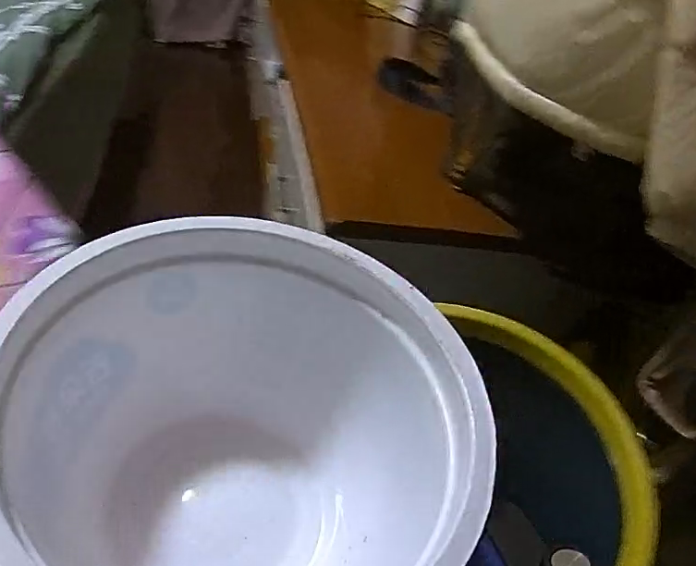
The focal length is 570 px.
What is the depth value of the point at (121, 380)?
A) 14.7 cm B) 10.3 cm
B)
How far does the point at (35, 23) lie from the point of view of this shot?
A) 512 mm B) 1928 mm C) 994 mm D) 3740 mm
C)
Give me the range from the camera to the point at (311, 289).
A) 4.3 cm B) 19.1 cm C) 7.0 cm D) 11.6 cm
D)
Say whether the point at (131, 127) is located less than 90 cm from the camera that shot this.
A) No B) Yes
A)
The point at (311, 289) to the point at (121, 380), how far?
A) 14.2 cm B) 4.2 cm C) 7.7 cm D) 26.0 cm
B)
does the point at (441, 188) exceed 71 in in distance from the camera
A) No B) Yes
A)
